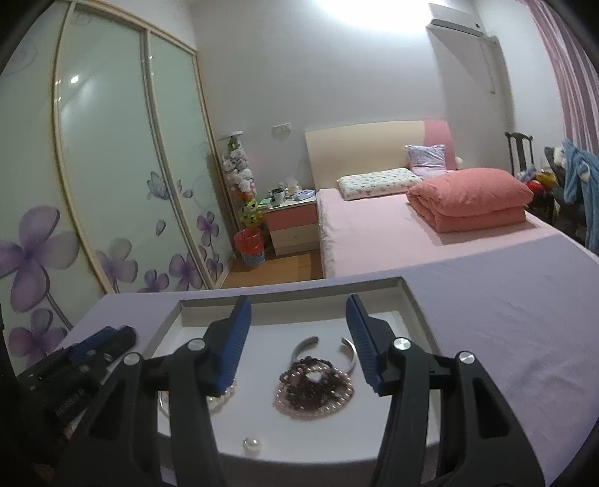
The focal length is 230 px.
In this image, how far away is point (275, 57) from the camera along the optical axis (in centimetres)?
162.6

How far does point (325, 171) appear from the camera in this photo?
1.999 metres

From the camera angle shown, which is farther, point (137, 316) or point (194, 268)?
point (194, 268)

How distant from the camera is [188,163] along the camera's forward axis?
1.542 metres

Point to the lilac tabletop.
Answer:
[505, 318]

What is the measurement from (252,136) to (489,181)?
1938mm

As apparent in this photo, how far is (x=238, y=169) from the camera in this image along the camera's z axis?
75.59 inches

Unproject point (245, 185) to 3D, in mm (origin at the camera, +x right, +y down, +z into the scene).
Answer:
(-470, -518, 1965)

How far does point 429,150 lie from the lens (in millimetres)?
1740

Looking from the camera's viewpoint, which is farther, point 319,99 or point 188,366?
point 319,99

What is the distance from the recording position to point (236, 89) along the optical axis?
177.3 centimetres

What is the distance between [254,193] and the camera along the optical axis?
2.058 meters

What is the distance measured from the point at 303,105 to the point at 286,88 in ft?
0.755

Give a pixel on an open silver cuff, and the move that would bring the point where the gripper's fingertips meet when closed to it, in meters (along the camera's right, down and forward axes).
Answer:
(305,343), offset (0.007, 0.071, 0.106)

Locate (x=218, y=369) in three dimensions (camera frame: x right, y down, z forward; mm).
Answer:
(-28, 44, 69)

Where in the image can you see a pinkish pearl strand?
(309, 415)

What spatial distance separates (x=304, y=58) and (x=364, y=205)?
151.9 centimetres

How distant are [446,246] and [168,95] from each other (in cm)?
202.1

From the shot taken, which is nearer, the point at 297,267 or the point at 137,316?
the point at 137,316

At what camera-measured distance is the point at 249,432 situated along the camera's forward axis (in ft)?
0.497

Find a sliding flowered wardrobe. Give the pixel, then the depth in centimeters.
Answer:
[112,187], 83.5 centimeters

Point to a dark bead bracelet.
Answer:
[315,382]
